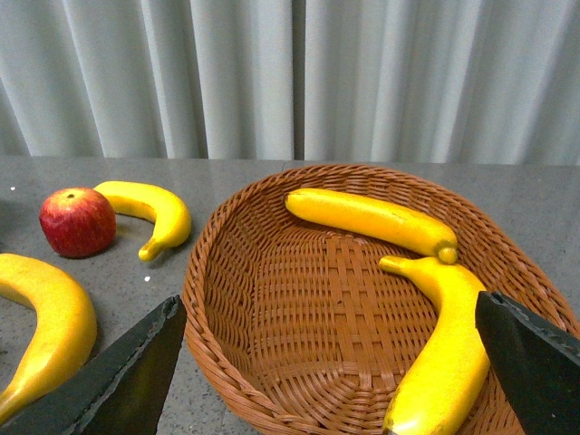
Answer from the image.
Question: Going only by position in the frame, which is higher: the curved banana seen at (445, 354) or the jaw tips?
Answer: The jaw tips are higher in the frame.

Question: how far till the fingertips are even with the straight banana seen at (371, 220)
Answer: 24.3 centimetres more.

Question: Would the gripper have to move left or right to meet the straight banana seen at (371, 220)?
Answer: Right for the straight banana seen at (371, 220).

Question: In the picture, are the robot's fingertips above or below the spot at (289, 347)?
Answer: The robot's fingertips appear above the spot at (289, 347) in the picture.

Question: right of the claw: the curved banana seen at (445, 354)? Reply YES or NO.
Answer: YES

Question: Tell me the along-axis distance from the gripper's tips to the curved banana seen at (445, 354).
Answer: Approx. 6.9 centimetres.

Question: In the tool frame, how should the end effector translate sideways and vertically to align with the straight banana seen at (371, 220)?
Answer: You'd move 7.3 centimetres right and 11.3 centimetres down.

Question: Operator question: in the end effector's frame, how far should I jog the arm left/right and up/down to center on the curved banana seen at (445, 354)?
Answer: It's 8.3 centimetres right and 10.4 centimetres down.

